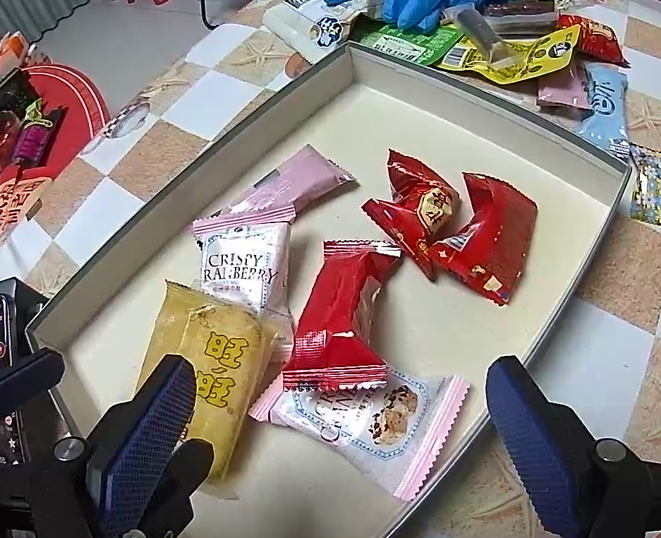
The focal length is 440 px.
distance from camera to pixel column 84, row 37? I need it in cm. about 183.0 centimeters
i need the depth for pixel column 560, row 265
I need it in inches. about 8.0 inches
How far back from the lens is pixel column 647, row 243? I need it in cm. about 19.9 centimeters
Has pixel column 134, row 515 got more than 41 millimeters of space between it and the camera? yep
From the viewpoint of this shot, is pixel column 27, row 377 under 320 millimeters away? yep
